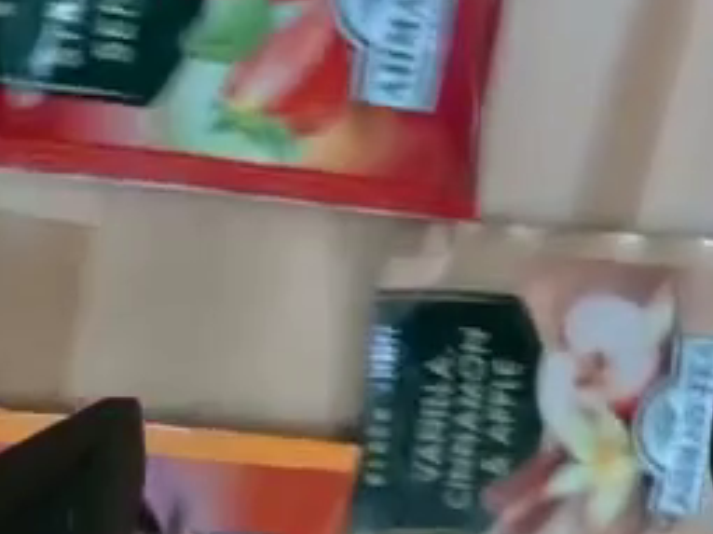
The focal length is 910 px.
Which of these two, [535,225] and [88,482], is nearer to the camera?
[88,482]

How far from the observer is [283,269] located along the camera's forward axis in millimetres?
143

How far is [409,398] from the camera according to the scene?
14.9 centimetres

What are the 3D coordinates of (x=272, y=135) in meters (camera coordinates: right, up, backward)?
(-0.012, 0.020, -0.136)

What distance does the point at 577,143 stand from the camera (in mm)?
148

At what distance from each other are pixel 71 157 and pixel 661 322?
0.330 ft

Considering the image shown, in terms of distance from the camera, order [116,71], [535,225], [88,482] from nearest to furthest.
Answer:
1. [88,482]
2. [116,71]
3. [535,225]

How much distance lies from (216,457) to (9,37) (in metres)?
0.070

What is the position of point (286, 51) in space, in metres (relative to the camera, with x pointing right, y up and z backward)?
(-0.010, 0.031, -0.132)

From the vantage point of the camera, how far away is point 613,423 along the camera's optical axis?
15.7 centimetres

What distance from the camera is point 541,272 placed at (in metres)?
0.150

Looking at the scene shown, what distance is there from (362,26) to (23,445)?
76 mm

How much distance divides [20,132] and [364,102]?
50mm

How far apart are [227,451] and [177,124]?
52 millimetres

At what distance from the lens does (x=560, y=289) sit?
152mm

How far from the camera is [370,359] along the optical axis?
14.8 centimetres

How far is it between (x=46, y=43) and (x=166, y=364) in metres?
0.051

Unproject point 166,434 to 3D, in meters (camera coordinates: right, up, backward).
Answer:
(-0.030, -0.027, -0.143)

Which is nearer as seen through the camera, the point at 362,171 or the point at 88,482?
the point at 88,482

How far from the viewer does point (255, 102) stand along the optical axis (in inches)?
5.27

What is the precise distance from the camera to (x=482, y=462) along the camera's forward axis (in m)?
0.154

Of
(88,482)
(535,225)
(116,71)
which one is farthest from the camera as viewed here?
(535,225)

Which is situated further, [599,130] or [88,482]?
[599,130]
